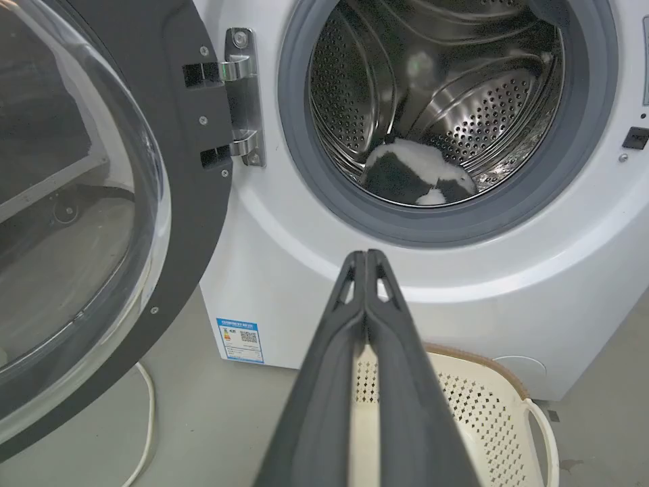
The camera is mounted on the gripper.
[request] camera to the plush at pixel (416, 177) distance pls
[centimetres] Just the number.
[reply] 57.1
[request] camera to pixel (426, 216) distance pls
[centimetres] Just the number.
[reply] 45.6
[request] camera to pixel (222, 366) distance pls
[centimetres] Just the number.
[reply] 64.0
